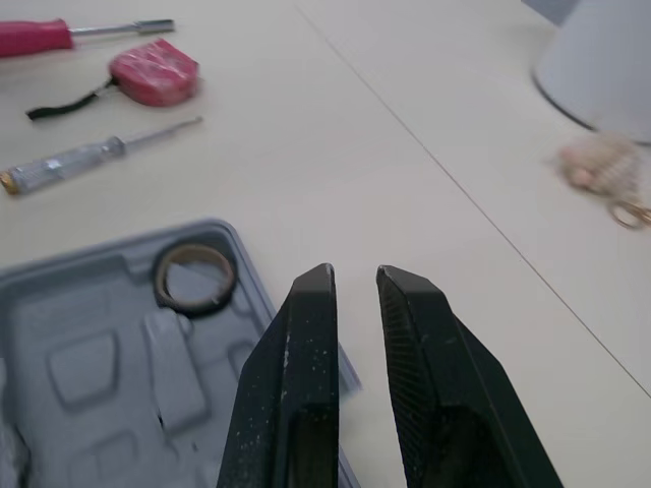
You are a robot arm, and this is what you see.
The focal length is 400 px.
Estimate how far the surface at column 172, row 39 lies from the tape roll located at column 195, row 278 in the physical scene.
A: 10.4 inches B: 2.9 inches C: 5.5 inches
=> A
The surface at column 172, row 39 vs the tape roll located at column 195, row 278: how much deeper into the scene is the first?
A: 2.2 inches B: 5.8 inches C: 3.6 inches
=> B
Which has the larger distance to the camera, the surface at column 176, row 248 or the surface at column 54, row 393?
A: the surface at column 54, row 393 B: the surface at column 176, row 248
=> B
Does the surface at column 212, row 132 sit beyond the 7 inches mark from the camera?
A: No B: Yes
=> B
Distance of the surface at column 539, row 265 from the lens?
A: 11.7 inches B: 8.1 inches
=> A
